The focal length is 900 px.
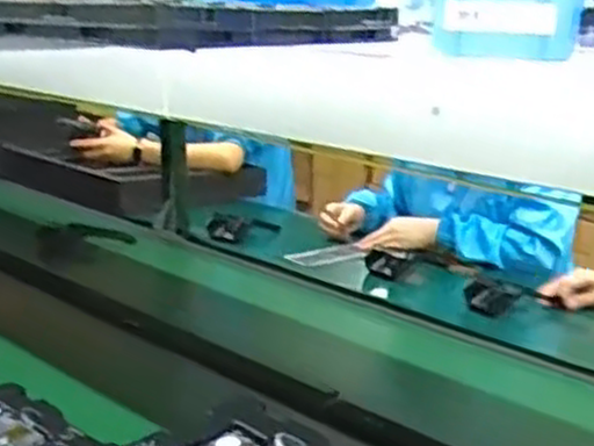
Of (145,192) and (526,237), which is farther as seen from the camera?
(145,192)

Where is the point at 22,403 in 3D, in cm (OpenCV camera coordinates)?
(-32.1, 21.2, 107.0)

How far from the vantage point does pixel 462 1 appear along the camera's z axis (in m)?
0.716

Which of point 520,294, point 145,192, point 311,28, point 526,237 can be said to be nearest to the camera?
point 311,28

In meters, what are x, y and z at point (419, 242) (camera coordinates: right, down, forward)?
(0.256, 0.040, 1.855)

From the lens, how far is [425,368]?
68.84 inches

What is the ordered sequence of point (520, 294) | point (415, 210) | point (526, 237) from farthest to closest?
point (415, 210) > point (526, 237) > point (520, 294)

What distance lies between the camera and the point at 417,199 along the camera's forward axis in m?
2.005

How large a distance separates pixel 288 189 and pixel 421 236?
89.6cm

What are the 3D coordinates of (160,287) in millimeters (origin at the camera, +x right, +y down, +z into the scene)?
(-319, 152, 2137)

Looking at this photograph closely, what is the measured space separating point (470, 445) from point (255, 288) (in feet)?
1.982

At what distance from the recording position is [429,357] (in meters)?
1.739

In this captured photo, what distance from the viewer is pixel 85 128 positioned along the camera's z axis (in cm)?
255.6

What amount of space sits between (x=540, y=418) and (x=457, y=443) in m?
0.187

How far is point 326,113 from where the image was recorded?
86.3 cm

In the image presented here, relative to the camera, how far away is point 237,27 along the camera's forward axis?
0.839 m

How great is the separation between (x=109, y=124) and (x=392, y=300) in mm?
1231

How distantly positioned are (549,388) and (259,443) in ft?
3.292

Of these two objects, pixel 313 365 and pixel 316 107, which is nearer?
pixel 316 107

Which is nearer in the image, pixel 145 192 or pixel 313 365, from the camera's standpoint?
pixel 313 365

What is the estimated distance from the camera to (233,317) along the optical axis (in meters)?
2.106

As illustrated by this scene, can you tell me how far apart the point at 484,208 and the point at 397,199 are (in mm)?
318

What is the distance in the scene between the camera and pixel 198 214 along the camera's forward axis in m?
1.994
